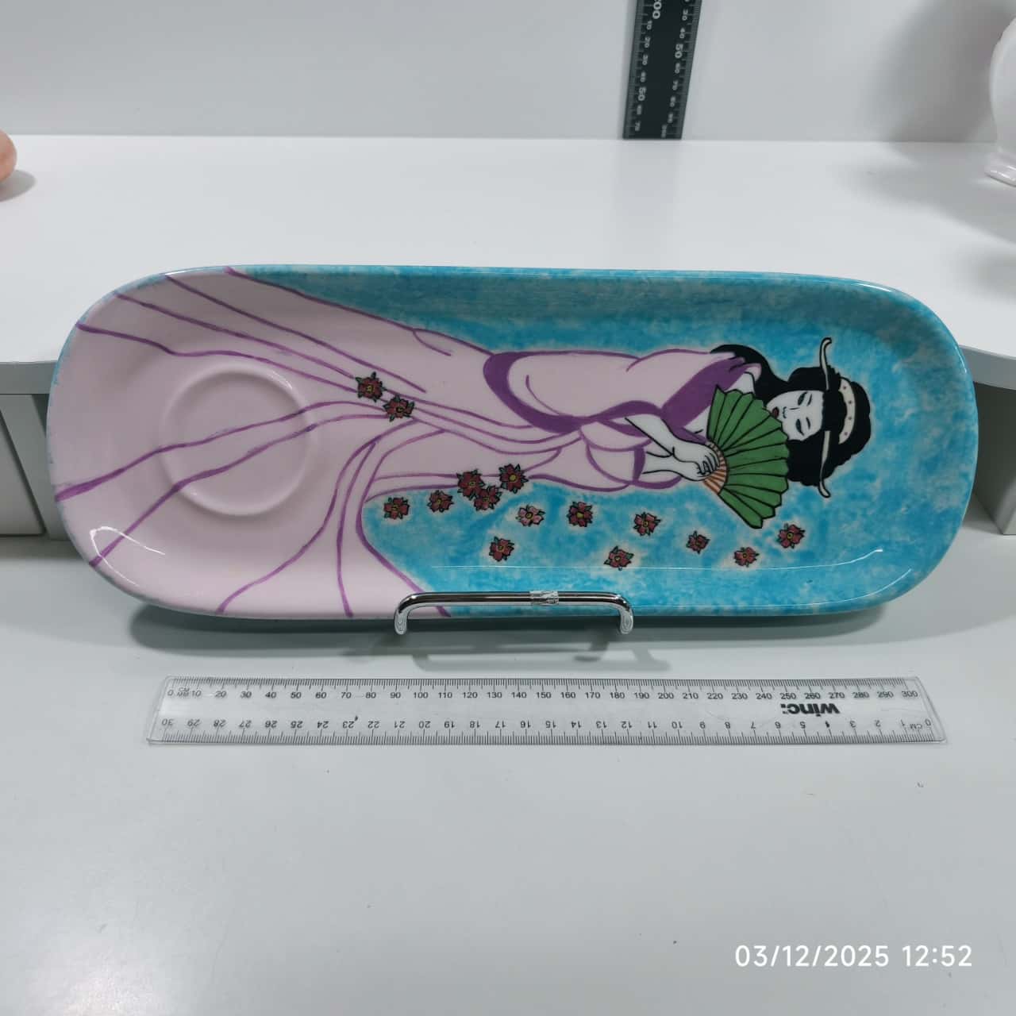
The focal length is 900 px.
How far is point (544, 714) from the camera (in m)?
0.358
